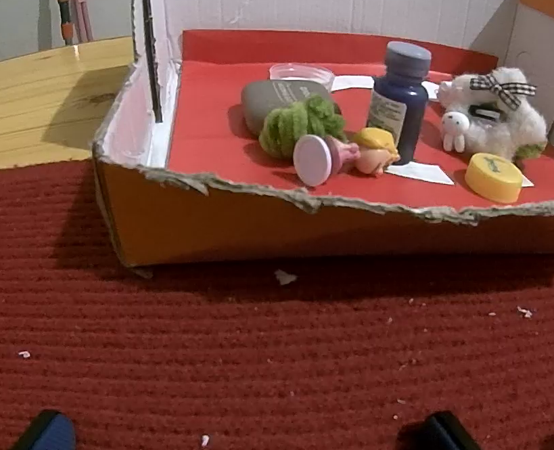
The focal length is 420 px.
What's the distance to the point at (47,30) from the camera position?
42.0 inches
What's the distance to the point at (442,273) from the camera position?
6.0 inches
What's the distance to the point at (132,354) from the camera position?
4.6 inches
